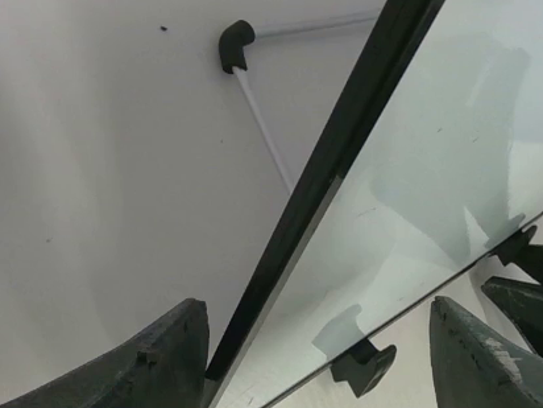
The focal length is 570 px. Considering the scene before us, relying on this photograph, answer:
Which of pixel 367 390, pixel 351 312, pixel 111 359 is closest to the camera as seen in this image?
pixel 111 359

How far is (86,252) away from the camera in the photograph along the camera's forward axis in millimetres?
201

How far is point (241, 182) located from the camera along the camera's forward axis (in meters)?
0.247

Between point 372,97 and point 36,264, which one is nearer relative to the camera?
point 372,97

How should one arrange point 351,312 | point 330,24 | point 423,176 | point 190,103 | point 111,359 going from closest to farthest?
1. point 111,359
2. point 423,176
3. point 351,312
4. point 190,103
5. point 330,24

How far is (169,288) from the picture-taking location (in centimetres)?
21.7

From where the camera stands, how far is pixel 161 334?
0.115 metres

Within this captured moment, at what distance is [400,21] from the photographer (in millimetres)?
77

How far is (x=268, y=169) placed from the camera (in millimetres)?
258

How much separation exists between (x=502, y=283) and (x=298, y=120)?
159 mm

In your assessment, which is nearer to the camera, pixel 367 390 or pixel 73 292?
pixel 73 292

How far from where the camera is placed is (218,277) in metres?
0.232

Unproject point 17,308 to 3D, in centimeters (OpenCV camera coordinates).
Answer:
(-7.9, 3.3, 18.4)

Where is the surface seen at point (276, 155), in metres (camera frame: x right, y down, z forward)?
(0.003, -0.022, 0.263)

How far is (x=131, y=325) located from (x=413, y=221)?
11.0 cm

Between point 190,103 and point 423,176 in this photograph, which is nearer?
point 423,176

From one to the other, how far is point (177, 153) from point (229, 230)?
3.7cm

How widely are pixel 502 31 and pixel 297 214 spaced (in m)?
0.050

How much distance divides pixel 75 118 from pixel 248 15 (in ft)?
0.329

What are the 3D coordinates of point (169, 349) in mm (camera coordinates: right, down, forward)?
(-20, 29, 113)

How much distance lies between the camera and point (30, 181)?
0.194m

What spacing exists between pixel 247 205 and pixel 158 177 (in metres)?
0.042

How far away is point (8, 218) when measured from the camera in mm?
187
